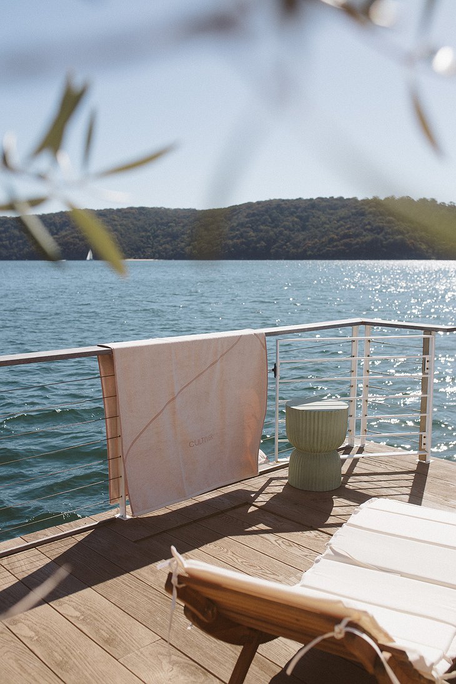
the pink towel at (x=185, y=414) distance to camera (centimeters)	495.3
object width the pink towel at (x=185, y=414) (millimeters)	935
